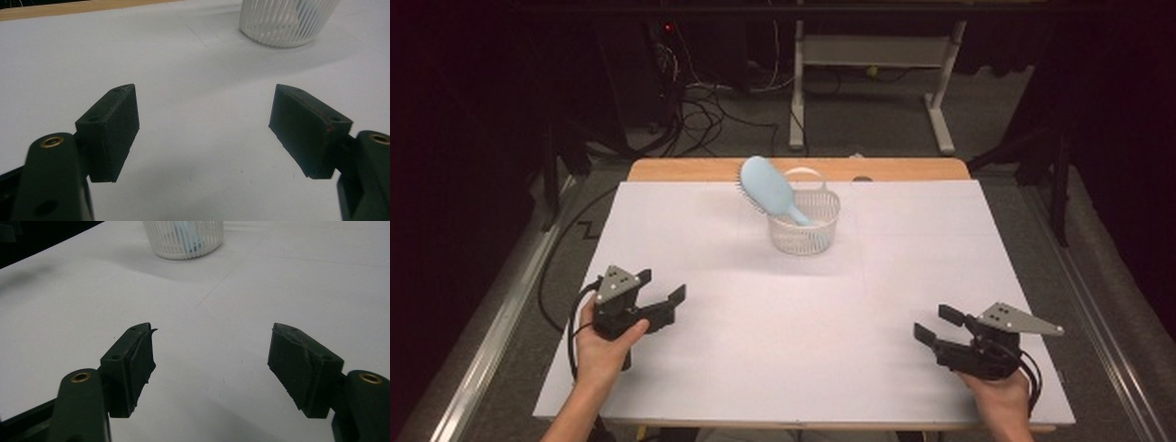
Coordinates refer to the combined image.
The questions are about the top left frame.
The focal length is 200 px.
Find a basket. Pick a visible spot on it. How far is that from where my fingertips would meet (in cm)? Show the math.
Where the fingertips would meet: at (204, 102), depth ≈ 10.8 cm
Basket: at (288, 21), depth ≈ 25.2 cm
Ahead = object depth − fingertip depth = 25.2 − 10.8 = 14.4 cm
Right of the fingertips ≈ 11.4 cm
Down from the fingertips ≈ -10.8 cm
Straight-line distance = √(ahead² + right² + down²) = √(14.4² + 11.4² + (-10.8)²) = 21.3 cm
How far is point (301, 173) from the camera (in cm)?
16.2
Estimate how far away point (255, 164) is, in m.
0.164
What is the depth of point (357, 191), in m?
0.065
